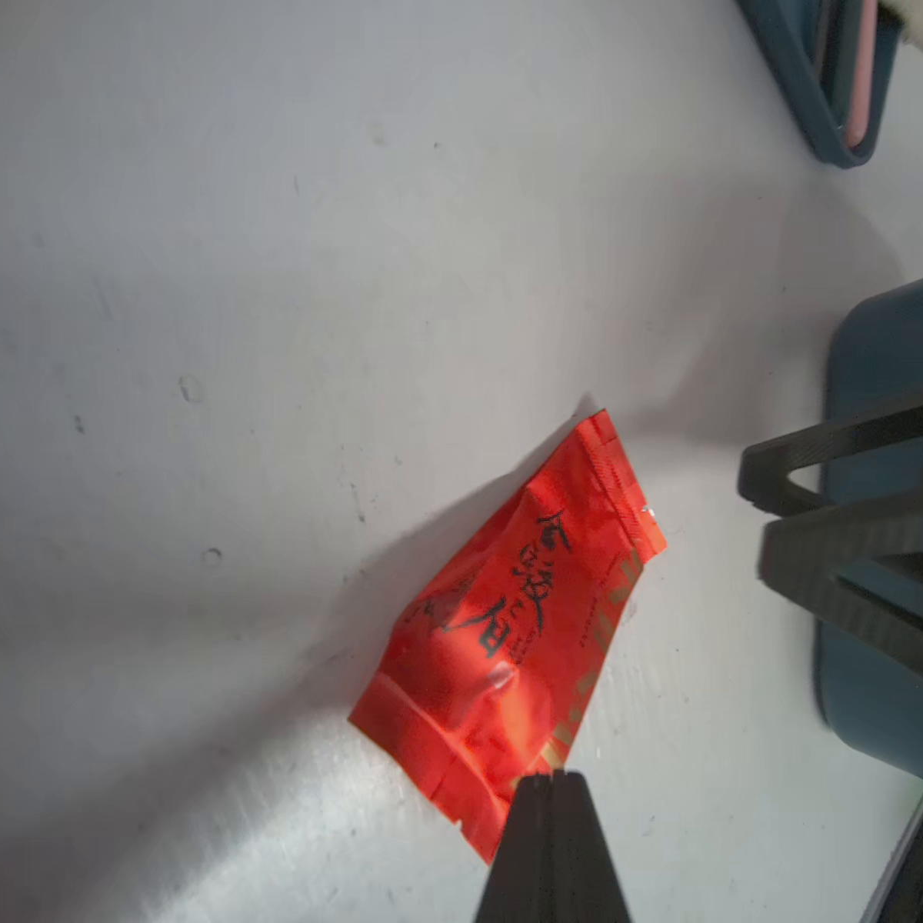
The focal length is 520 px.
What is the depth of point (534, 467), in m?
0.151
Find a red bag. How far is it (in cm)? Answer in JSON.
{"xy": [470, 706], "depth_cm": 12.8}
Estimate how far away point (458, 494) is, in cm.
13.4
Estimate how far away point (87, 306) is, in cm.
8.7
